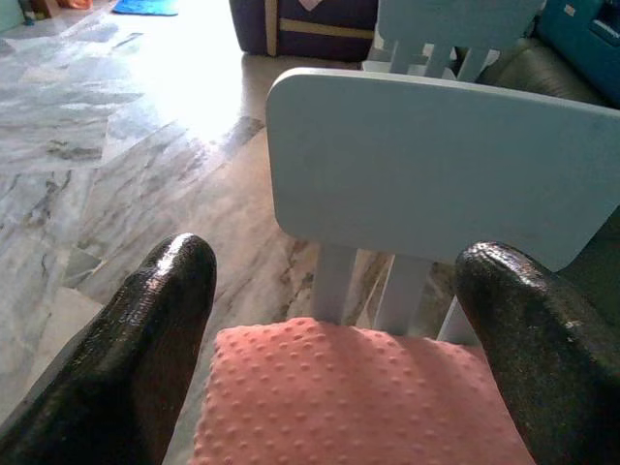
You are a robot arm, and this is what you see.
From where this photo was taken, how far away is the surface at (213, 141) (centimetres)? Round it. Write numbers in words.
one hundred thirty-nine centimetres
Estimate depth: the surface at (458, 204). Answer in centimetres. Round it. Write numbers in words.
forty-two centimetres
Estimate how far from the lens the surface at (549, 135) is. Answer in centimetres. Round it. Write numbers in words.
thirty-seven centimetres
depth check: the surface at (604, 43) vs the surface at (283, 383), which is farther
the surface at (604, 43)
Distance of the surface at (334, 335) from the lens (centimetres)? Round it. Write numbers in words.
forty-nine centimetres
